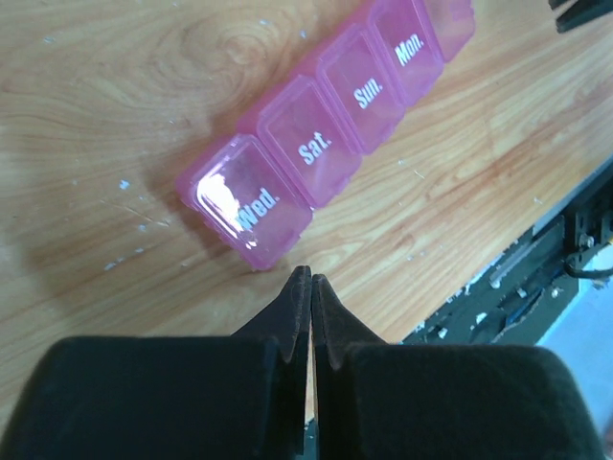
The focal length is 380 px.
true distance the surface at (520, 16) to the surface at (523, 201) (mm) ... 119
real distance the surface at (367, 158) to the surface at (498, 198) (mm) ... 123
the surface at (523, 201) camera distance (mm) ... 265
